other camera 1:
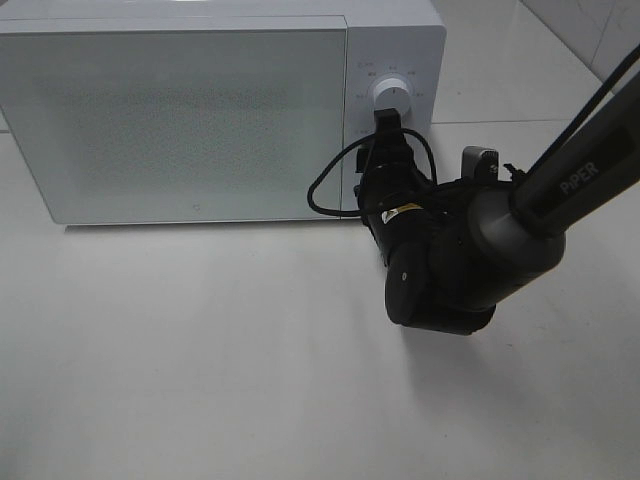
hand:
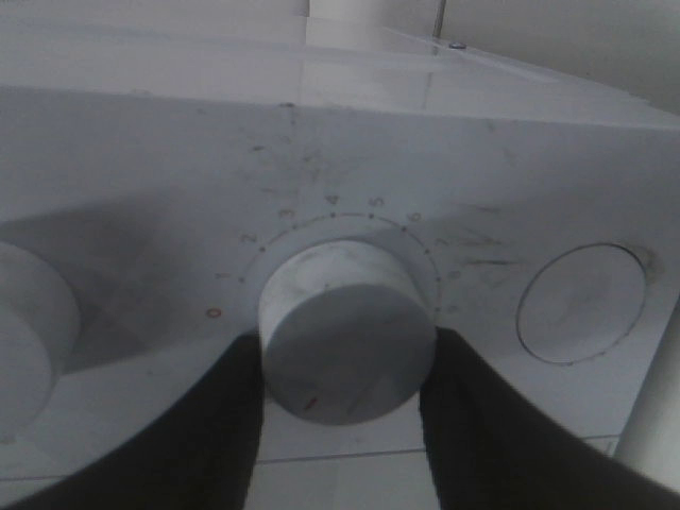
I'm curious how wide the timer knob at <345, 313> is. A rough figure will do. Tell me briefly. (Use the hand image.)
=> Something like 35 millimeters.
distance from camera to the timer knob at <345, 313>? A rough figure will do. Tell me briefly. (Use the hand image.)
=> Maybe 101 millimeters.
